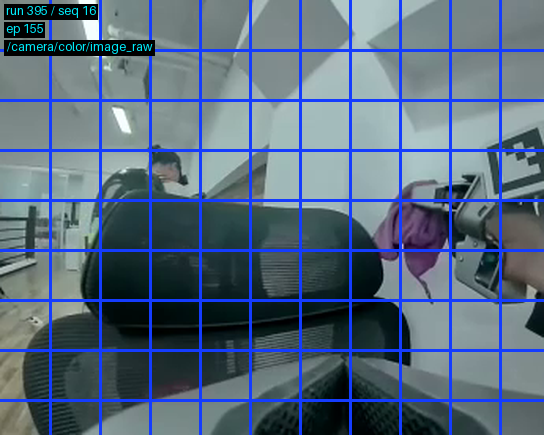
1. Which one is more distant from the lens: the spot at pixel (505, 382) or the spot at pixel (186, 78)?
spot at pixel (186, 78)
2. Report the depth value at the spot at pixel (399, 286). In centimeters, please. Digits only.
45.6
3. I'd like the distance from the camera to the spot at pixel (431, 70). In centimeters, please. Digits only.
42.2
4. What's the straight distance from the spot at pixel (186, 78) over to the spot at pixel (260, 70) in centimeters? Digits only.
301.8
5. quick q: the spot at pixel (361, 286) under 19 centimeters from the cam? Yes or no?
no
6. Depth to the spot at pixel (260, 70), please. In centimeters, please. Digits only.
68.7
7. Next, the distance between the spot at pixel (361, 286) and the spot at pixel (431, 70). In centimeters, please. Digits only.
50.9
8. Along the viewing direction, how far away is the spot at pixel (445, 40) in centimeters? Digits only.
32.6
